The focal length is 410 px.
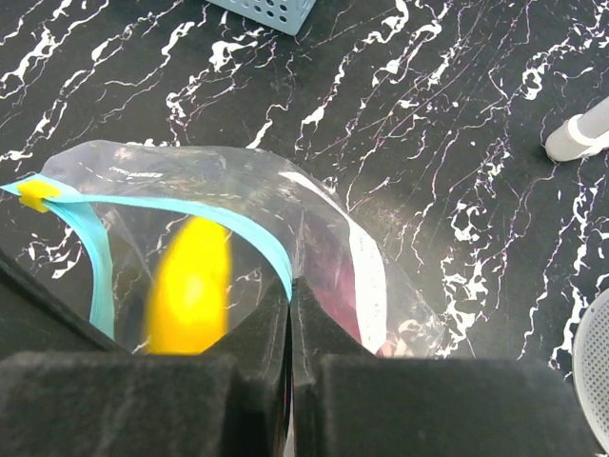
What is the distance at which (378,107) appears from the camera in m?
0.44

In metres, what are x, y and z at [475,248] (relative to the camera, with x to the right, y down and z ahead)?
(0.167, 0.020, 0.406)

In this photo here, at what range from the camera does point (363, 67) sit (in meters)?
0.46

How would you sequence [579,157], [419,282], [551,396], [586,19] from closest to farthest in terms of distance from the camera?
[551,396]
[419,282]
[579,157]
[586,19]

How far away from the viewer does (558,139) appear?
0.42 metres

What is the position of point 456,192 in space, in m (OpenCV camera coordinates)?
(0.154, -0.036, 0.423)

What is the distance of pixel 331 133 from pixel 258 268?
0.16m

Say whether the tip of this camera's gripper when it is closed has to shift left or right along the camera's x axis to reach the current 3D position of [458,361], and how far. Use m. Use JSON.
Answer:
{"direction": "right", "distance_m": 0.018}

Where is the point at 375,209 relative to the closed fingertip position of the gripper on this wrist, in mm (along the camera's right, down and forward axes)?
(75, -39, 260)

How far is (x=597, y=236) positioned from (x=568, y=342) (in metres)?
0.12

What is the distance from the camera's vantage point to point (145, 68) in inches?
17.06

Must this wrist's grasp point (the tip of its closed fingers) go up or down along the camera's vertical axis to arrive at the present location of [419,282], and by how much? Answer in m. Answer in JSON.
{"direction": "down", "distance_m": 0.030}

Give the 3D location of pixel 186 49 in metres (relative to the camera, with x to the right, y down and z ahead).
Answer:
(-0.128, -0.195, 0.444)

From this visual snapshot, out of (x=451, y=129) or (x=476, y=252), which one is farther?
(x=451, y=129)

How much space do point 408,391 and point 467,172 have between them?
0.43 meters

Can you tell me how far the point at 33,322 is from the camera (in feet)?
0.33

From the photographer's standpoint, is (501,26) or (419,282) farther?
(501,26)

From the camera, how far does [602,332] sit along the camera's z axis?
1.227ft

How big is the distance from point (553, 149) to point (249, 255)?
327mm

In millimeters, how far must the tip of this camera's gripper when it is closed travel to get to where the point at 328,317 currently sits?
45

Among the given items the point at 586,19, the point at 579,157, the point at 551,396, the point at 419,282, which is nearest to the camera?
the point at 551,396

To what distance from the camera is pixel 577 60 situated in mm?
486

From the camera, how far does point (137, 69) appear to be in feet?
1.42

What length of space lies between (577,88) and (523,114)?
0.08 meters

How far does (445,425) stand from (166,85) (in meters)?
0.46

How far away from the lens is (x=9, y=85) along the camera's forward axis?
415mm

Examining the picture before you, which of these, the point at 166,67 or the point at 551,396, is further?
the point at 166,67
